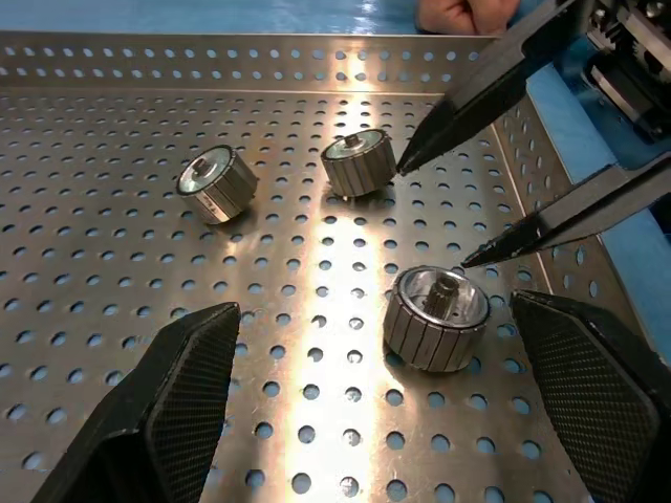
Find out if the surface at (174, 471) is farther than 100 mm from the camera Answer: nope
camera to the roller at (435, 319) distance pls
Give it in millimeters. Answer in a sentence. Answer: The z-distance from the camera to the roller at (435, 319) is 137 mm.
Measure how far the surface at (63, 391) and the roller at (435, 319) are from each other. Give it in millimeters. Answer in a sentence. Answer: Measured point to point, the surface at (63, 391) and the roller at (435, 319) are 139 mm apart.
